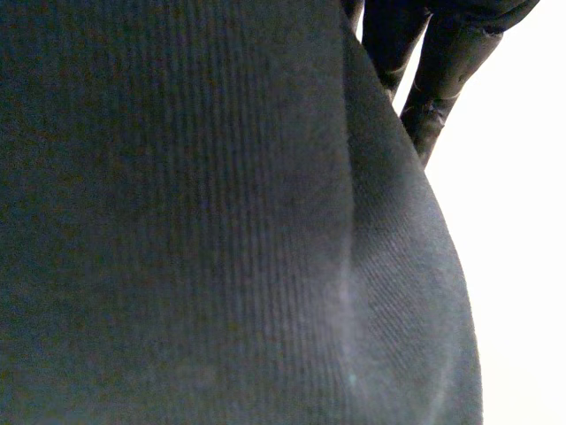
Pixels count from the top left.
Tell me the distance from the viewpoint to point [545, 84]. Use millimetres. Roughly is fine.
527 mm

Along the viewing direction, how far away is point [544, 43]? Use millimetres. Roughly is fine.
551 mm

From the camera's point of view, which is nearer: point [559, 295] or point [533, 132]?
point [559, 295]

